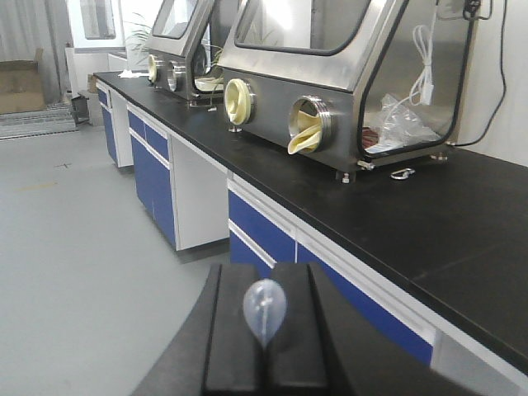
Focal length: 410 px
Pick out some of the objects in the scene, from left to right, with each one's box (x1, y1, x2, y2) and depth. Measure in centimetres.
- blue and white cabinet: [97, 82, 134, 167]; 303.0 cm
- blue and white cabinet: [128, 103, 229, 250]; 191.8 cm
- metal glove box: [219, 0, 474, 172]; 93.8 cm
- blue and white cabinet: [228, 175, 528, 396]; 111.7 cm
- clear plastic bag: [366, 94, 441, 153]; 111.5 cm
- white coiled cable: [384, 5, 438, 123]; 110.9 cm
- small metal clamp: [390, 167, 416, 181]; 108.4 cm

